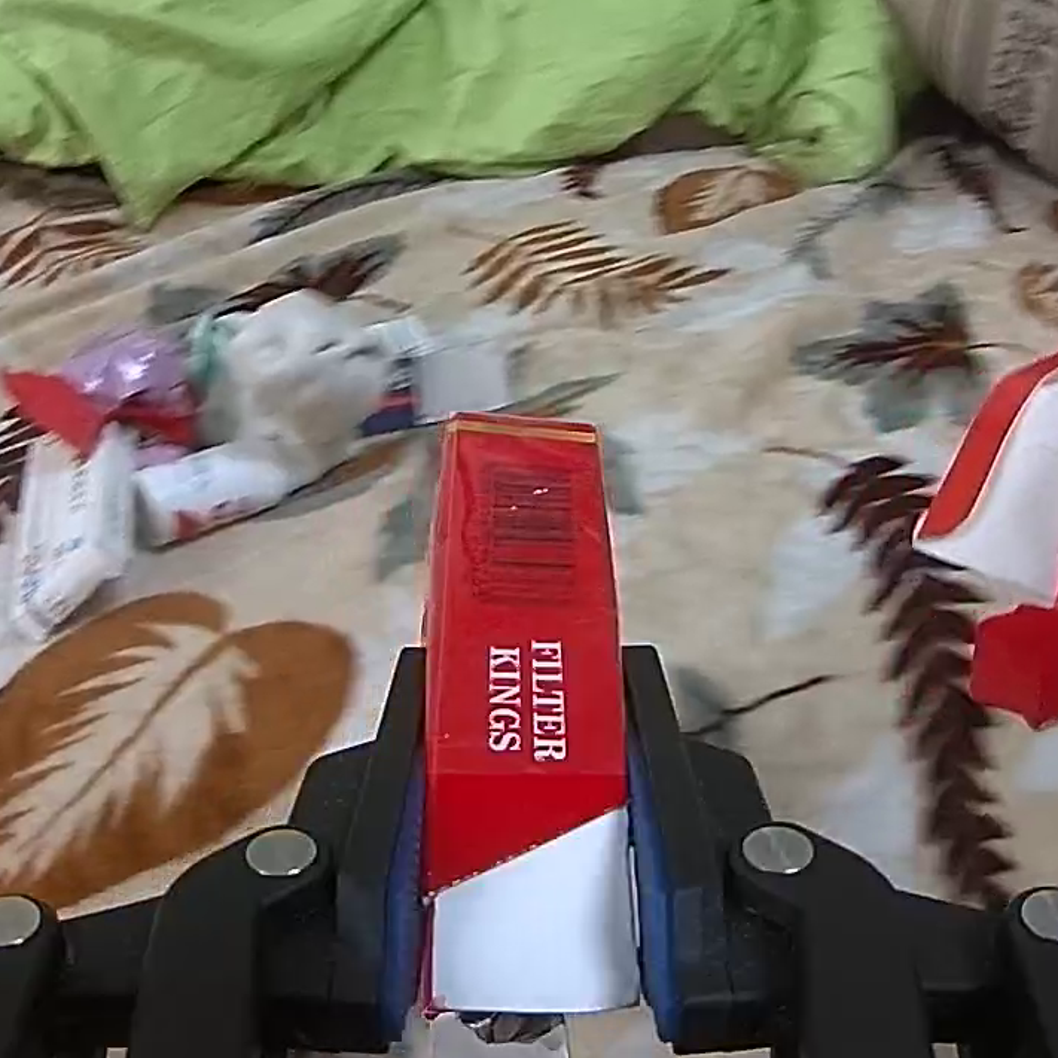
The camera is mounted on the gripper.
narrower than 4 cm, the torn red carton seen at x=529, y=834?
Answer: Yes.
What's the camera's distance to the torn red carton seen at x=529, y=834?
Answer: 9.1 cm.
